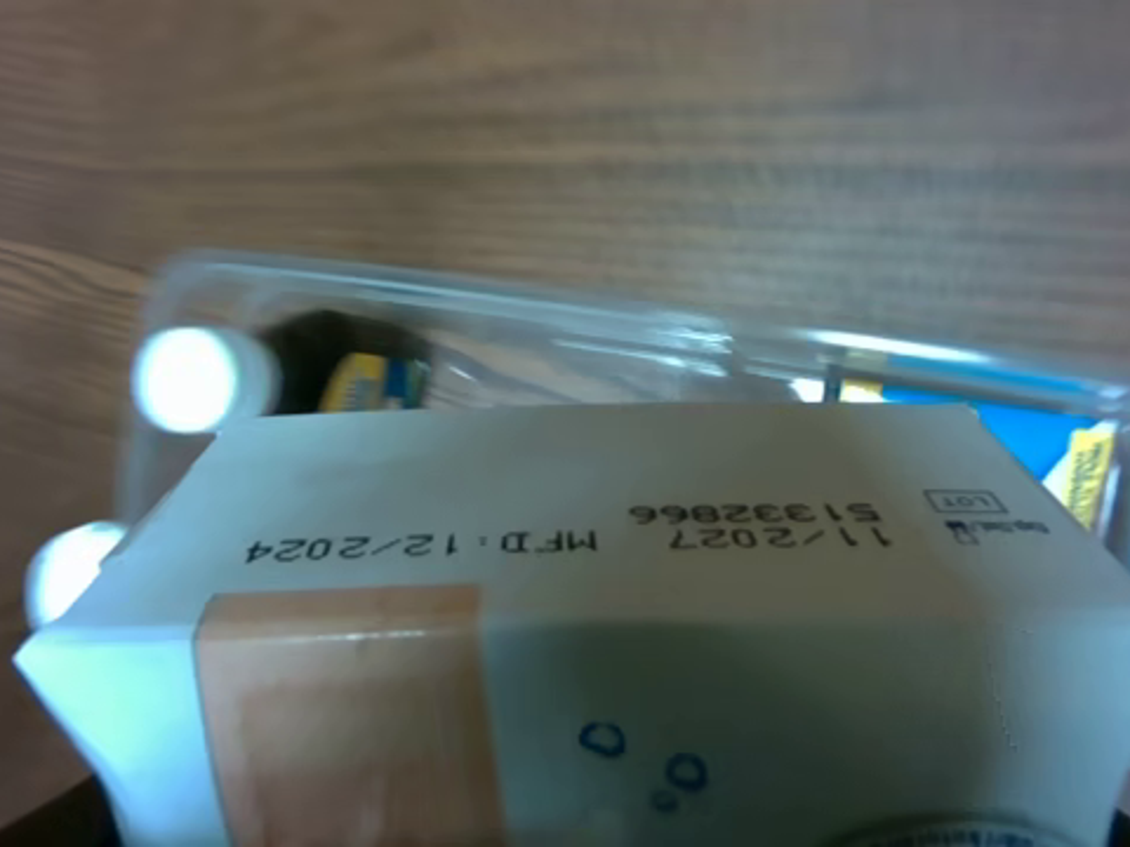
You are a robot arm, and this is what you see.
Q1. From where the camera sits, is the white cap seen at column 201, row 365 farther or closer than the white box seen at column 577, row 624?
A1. farther

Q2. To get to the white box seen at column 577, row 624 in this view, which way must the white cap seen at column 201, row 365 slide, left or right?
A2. right

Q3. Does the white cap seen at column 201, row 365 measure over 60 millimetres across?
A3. no

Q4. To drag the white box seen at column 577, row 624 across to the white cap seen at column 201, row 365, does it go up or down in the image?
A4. up

